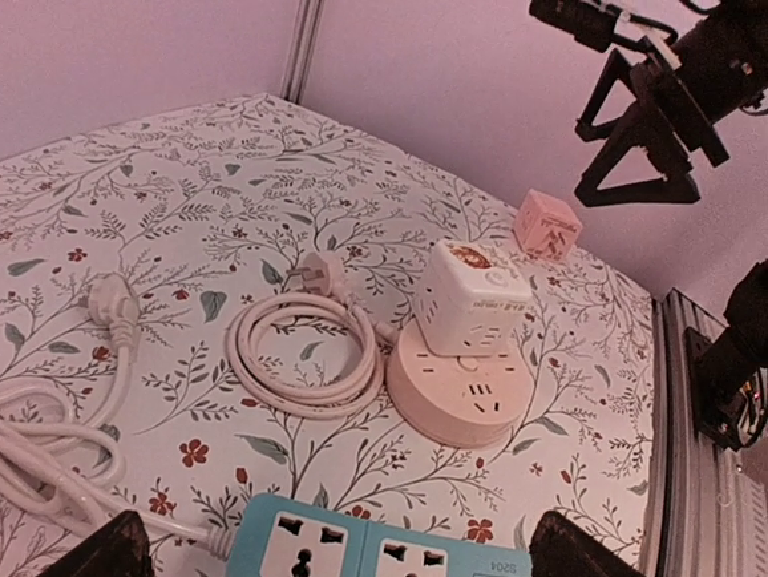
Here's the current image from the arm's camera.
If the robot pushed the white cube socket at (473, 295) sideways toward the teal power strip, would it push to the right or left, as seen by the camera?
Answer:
left
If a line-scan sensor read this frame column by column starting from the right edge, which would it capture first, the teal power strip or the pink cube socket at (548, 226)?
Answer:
the pink cube socket
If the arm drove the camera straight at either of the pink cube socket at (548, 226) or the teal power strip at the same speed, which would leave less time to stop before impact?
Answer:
the teal power strip
